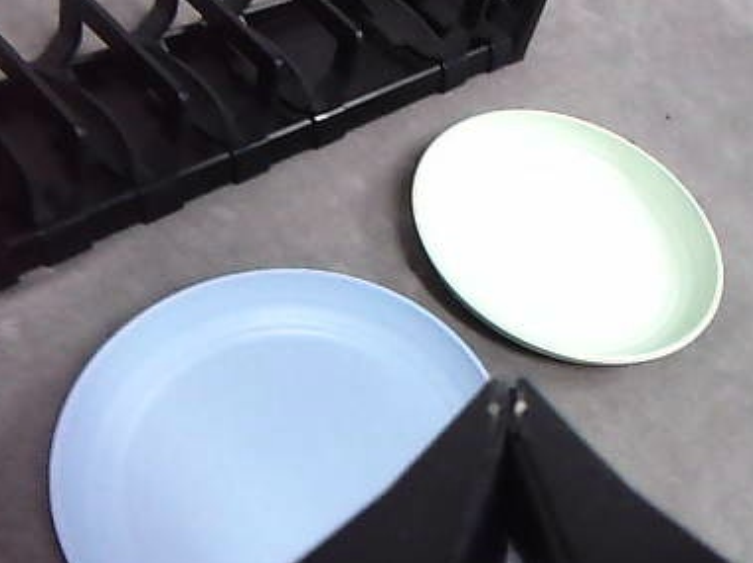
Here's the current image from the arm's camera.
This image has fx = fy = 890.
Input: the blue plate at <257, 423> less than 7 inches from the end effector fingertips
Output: no
